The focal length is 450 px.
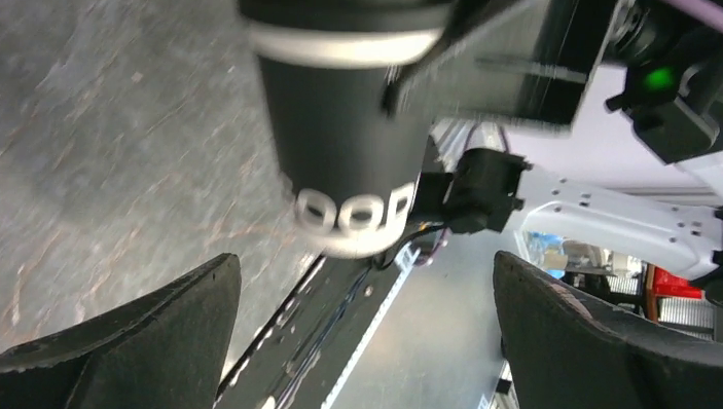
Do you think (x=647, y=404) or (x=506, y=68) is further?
(x=506, y=68)

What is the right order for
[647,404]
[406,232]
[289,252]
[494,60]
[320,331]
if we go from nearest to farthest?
1. [647,404]
2. [494,60]
3. [289,252]
4. [320,331]
5. [406,232]

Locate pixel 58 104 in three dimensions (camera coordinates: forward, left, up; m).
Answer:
(0.275, 0.186, 0.062)

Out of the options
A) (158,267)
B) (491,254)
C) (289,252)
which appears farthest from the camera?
(491,254)

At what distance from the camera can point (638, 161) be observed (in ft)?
2.283

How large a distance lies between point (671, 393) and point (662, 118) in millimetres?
252

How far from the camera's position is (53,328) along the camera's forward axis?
0.899ft

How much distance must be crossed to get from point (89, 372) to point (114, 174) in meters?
0.266

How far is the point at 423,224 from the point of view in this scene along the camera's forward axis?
57.6cm

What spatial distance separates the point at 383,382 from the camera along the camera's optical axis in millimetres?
537

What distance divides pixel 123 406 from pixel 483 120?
0.495ft

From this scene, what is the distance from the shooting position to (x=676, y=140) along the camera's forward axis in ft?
0.876

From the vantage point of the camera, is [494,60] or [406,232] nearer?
[494,60]

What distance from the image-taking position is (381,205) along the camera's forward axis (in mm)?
192

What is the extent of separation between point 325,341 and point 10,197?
0.296 meters

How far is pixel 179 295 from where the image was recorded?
0.104 m

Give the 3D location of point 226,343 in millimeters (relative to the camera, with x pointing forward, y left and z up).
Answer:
(136, 41, -43)

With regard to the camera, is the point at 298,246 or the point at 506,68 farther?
the point at 298,246

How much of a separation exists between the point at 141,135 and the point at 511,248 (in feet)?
2.373

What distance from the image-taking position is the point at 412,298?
58.7cm

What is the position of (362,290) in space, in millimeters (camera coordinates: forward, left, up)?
(503, -1, -97)

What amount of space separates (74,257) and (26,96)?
0.101 metres

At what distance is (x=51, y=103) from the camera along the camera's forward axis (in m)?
0.272
